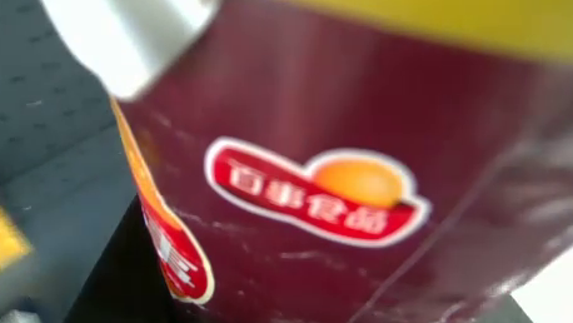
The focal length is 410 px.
Point (39, 219) appears at a camera distance of 35.7 centimetres.
For point (105, 194) versus point (15, 294), the deeper object is point (105, 194).
Between point (9, 75) and point (8, 249), the one lying at greater depth is point (8, 249).
The real-world distance between point (39, 219) and point (69, 294) is approximately 8.4 centimetres.
Point (69, 294) is at a depth of 31.9 centimetres.
The z-distance from the camera to point (49, 115) is 31.6 centimetres.
The vector from point (49, 115) to point (15, 294) has a length of 14.9 centimetres.
